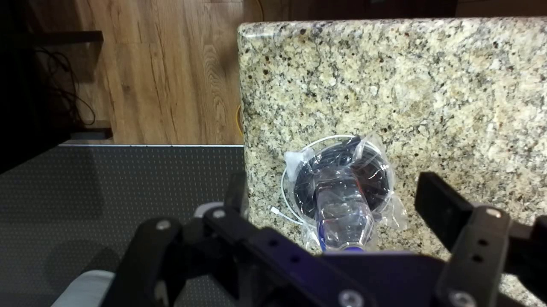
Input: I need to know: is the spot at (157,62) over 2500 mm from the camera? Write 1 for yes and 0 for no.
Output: 0
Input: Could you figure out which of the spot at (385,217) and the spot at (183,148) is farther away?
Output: spot at (183,148)
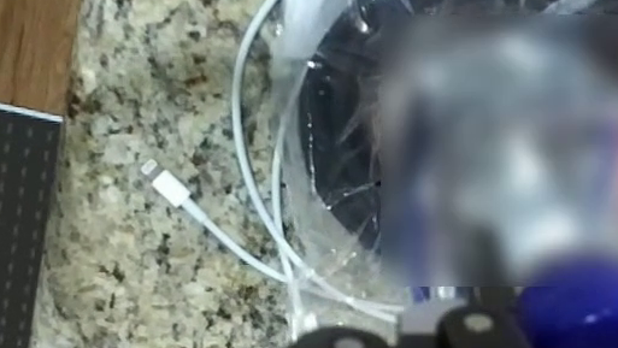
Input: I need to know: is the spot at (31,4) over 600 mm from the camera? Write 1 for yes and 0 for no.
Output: 1
